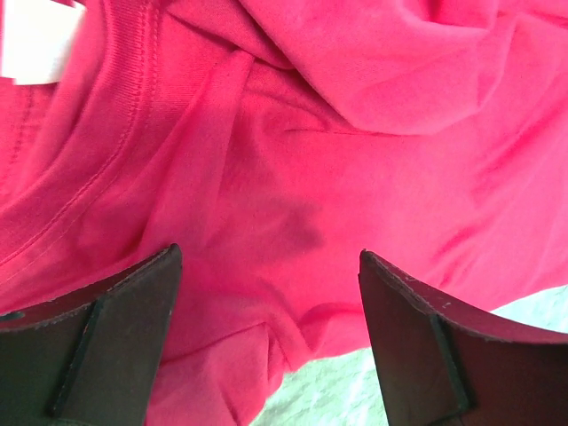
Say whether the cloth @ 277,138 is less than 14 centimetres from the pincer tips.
Yes.
